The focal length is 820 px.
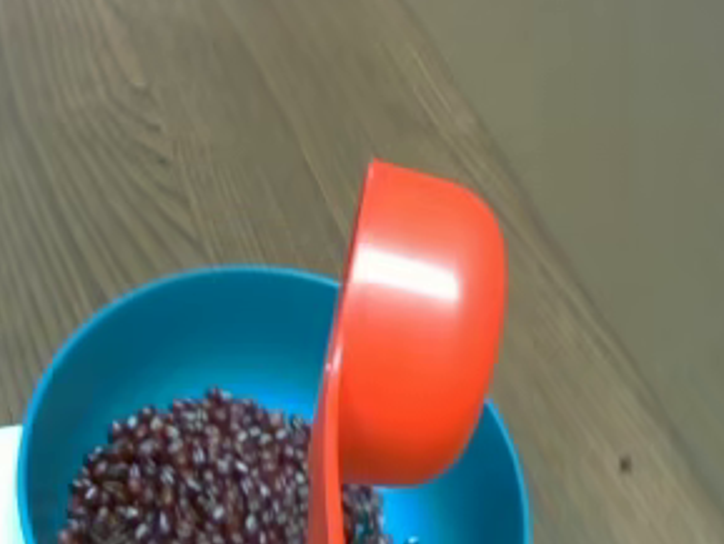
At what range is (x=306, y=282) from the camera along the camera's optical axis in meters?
0.318

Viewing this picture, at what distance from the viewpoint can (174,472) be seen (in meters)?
0.296

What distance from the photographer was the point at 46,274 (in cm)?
40.8

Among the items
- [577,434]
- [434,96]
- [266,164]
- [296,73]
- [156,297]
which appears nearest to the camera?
[156,297]

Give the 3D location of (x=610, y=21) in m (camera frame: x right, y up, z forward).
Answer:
(0.159, 0.160, 0.532)

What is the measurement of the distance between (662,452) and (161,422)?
30.9 centimetres

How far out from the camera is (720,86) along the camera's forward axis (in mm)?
460

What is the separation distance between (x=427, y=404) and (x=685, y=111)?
41.0cm

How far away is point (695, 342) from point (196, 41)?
0.392 m

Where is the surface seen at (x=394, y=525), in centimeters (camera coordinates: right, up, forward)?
(1.3, -10.4, 32.8)

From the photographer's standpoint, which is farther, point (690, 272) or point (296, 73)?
point (296, 73)

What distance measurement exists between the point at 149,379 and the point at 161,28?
35.0cm

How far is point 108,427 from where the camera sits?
11.74 inches

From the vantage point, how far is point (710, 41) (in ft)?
1.531

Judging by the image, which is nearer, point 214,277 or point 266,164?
point 214,277

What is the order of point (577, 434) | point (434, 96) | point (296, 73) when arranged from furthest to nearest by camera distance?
point (434, 96) → point (296, 73) → point (577, 434)

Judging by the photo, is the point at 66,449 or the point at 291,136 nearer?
the point at 66,449

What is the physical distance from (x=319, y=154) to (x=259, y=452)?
0.278 meters

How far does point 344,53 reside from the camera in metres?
0.650

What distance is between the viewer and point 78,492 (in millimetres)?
273

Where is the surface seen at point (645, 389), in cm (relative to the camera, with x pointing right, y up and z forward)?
(17.9, -7.5, 50.8)

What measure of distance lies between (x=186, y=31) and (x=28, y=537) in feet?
1.470

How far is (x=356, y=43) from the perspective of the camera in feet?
2.190
